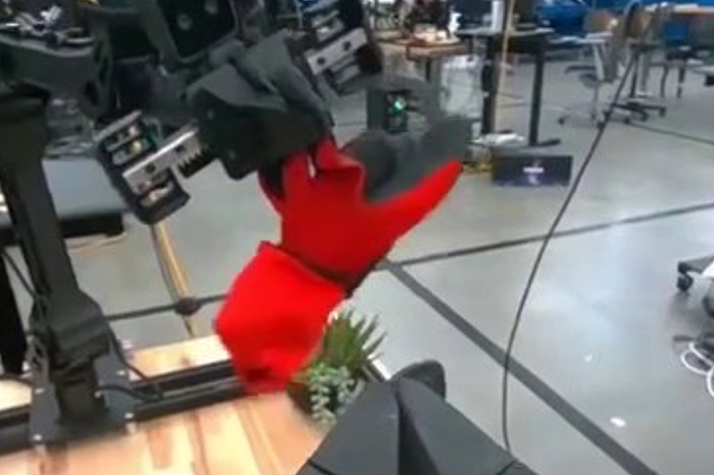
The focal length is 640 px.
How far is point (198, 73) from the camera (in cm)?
36.3
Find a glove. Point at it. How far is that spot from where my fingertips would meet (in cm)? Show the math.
Where the fingertips would meet: pixel (393, 407), depth ≈ 10.9 cm
Glove: pixel (352, 196), depth ≈ 32.9 cm
Forward = object depth - fingertip depth = 32.9 - 10.9 = 22.0 cm
Right of the fingertips ≈ 0.0 cm
Down from the fingertips ≈ -7.2 cm
Total distance = √(forward² + right² + down²) = √(22.0² + 0.0² + (-7.2)²) = 23.1 cm
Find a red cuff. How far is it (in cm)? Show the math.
Position in the image: (283, 302)
Edges: (237, 374), (304, 267)
Apparent size = √((304 - 237)² + (374 - 267)²) = 126 px
True size ≈ 7.3 cm
Distance = focal length · true size / apparent size = 640 · 7.3 / 126 = 37.1 cm
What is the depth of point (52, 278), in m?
0.716
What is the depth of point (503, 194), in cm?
441.6
